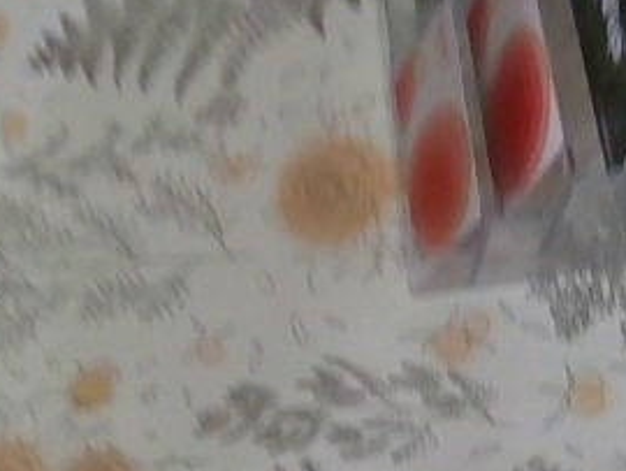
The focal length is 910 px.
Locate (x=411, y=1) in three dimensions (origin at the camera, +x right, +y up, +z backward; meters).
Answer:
(0.040, 0.097, -0.381)

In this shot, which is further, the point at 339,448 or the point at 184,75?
the point at 184,75

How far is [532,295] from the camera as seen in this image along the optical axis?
1.055ft

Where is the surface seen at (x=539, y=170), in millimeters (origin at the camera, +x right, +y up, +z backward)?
(66, 19, -269)

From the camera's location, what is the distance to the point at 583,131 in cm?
26.6

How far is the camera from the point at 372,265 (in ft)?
1.112

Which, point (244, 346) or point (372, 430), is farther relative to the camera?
point (244, 346)

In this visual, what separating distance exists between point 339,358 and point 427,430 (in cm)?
4.1

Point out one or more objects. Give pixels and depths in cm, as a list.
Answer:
- credit cards [615, 29]: 26.3 cm

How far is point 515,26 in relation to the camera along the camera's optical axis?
0.959ft

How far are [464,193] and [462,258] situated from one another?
23 millimetres

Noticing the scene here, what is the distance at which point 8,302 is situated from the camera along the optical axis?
0.368m

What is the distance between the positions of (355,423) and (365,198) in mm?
87

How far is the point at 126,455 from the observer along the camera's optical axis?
1.083ft

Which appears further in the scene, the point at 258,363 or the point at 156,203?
the point at 156,203

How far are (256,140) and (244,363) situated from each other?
94 millimetres

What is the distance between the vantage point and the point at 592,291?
1.041 ft

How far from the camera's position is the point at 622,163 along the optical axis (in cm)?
26.1
